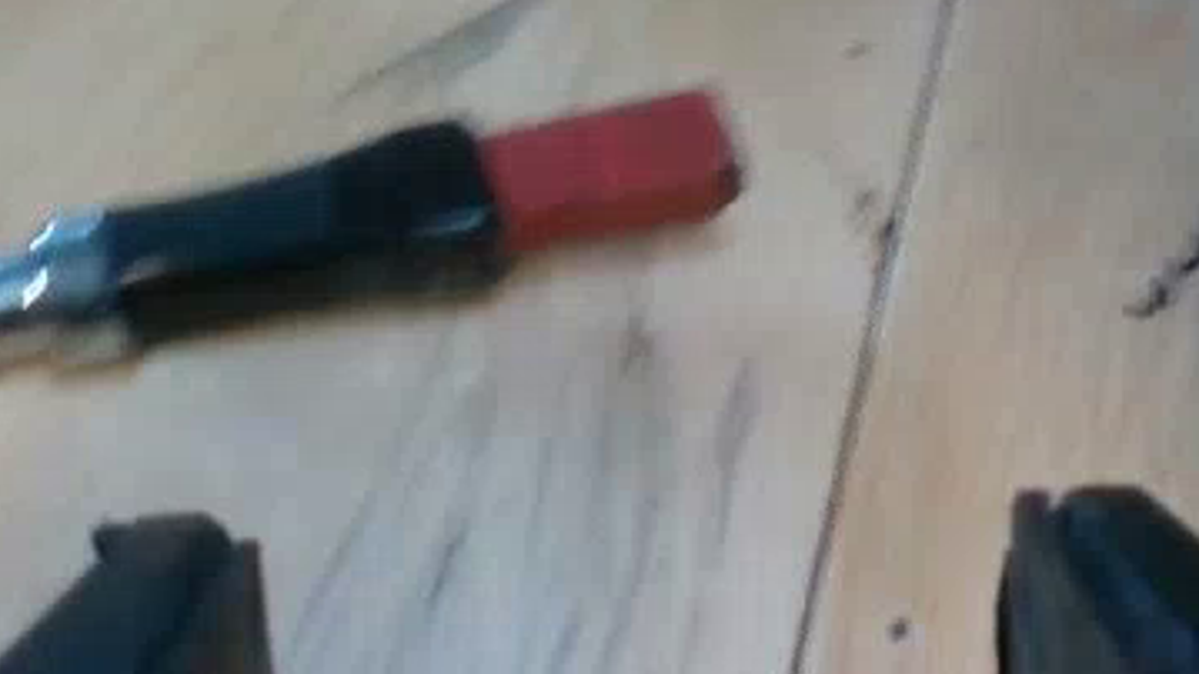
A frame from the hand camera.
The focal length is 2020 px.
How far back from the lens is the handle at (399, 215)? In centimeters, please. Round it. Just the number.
37
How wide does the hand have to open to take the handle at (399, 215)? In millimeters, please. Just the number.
26
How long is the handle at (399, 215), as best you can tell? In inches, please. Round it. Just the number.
3
